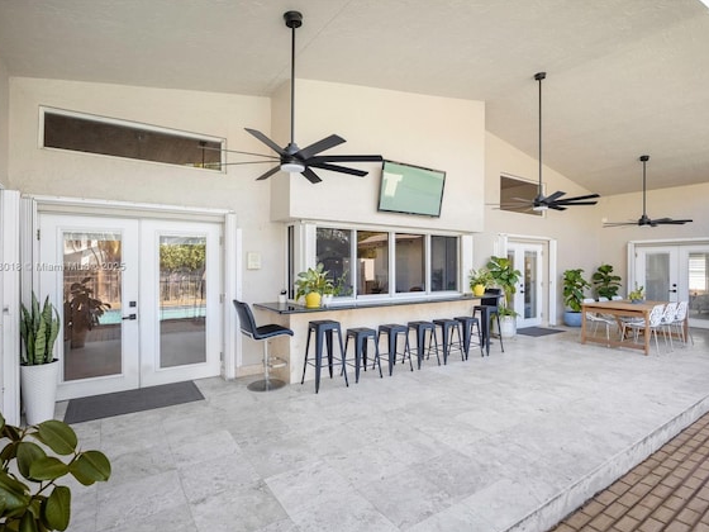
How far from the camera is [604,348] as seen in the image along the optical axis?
6.52m

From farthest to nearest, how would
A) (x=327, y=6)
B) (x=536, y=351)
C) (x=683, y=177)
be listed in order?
(x=683, y=177), (x=536, y=351), (x=327, y=6)

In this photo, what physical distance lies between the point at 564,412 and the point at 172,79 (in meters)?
5.24

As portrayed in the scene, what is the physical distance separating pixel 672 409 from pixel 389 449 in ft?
9.58

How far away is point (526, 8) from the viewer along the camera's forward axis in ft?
12.8

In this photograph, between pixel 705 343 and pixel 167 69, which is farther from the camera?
pixel 705 343

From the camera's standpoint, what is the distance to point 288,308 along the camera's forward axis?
15.7 ft

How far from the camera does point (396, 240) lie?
5978 mm

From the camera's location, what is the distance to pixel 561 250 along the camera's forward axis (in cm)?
934

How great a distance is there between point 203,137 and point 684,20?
553 centimetres

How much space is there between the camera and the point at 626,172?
8552mm

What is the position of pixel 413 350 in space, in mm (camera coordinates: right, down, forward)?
(895, 1271, 6065)

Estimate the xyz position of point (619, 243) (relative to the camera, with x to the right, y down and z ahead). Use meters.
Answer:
(6.71, -0.56, 9.99)

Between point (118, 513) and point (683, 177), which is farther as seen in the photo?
point (683, 177)

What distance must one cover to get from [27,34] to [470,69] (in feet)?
14.9

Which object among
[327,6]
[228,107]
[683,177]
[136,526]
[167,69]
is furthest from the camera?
[683,177]

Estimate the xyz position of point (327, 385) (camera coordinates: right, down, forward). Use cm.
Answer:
(-31, 139, 470)

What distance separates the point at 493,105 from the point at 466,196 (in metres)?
1.61

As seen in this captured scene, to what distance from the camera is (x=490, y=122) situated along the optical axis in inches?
284

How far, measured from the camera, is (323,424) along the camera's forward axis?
11.7 ft

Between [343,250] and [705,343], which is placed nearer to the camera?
[343,250]

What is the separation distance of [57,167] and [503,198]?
7313 mm

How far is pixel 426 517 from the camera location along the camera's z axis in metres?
2.25
